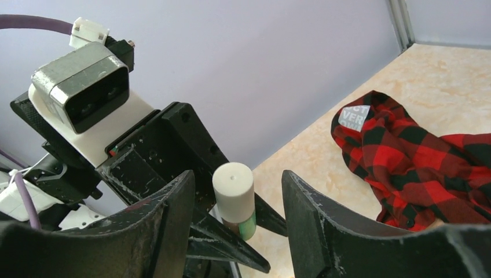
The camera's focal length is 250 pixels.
Measure the gap from the fingertips to the bottle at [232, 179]. Measure in millimeters. Reply in plain English.
Around 11 millimeters to the bottle.
Does the red-and-black plaid sleeve lie closer than 100 millimeters to the tips of the claw?
No.
